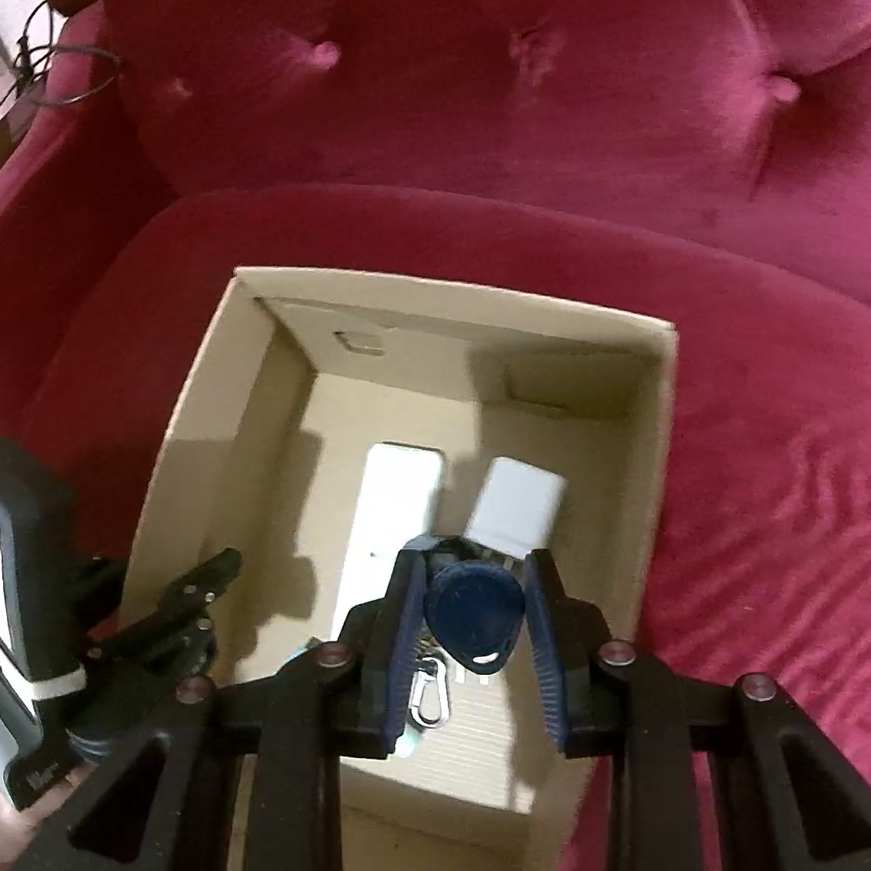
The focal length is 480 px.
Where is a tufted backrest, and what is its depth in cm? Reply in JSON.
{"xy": [637, 63], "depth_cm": 22.7}
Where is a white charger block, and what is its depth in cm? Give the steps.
Position in the image: (518, 505)
Edge pixels: (500, 551), (533, 465)
Size in the image = sqrt((533 - 500)**2 + (551 - 465)**2) = 92 px
Actual size ~ 4.8 cm
Depth = focal length * actual size / size in the image = 480 * 4.8 / 92 = 25.0 cm
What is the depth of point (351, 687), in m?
0.073
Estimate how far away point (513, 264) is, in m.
0.339
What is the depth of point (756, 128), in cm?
23.7
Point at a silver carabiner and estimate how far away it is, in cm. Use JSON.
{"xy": [428, 701], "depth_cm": 24.3}
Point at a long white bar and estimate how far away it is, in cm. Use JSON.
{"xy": [391, 515], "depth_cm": 26.2}
